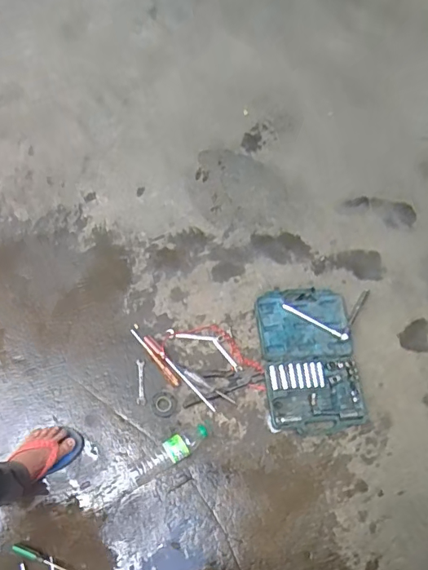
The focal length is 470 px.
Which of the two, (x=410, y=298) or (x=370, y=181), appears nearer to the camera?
(x=410, y=298)

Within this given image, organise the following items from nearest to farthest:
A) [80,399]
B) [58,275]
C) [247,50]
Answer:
[80,399] → [58,275] → [247,50]

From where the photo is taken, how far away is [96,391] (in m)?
1.15

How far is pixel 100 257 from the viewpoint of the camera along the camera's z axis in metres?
1.29

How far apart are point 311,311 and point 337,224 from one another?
0.906ft

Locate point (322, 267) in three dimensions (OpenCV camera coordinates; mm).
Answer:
(283, -29, 1368)

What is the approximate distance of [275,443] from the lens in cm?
115.4

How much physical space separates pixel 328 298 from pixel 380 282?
155mm

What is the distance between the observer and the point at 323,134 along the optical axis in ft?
5.08

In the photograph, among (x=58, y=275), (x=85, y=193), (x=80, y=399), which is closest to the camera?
(x=80, y=399)

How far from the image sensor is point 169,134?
1.49m

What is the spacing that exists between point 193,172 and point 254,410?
0.71m

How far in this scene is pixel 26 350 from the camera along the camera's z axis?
1.15 meters

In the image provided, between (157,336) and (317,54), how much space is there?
980mm

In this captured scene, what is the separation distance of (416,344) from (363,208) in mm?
408

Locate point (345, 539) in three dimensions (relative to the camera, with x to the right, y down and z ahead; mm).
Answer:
(314, 607, 1075)

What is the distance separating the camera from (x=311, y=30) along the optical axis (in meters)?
1.62

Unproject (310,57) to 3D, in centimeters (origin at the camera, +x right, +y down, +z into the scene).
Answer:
(26.1, -63.6, 161.1)

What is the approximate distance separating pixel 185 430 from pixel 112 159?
0.79 m

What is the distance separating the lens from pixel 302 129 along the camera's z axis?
61.01 inches

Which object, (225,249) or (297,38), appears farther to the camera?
(297,38)

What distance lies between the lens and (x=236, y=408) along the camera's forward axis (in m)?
1.18

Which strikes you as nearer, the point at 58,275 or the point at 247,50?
the point at 58,275
